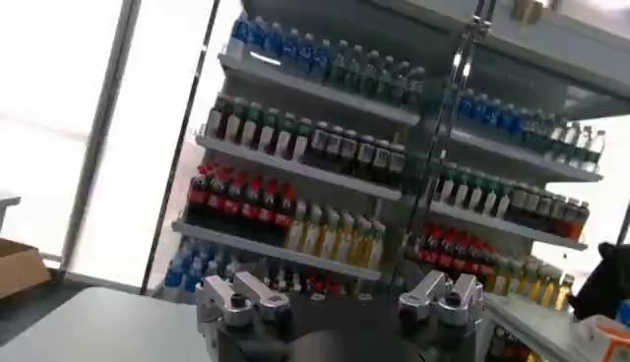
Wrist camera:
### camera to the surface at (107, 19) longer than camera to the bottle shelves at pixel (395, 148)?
Yes

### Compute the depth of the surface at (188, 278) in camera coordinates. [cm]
129.3 cm

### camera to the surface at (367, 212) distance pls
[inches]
69.1 in

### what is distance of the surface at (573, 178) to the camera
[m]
1.607 m

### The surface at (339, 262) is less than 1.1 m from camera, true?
No

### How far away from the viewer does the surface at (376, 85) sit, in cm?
142.3 cm

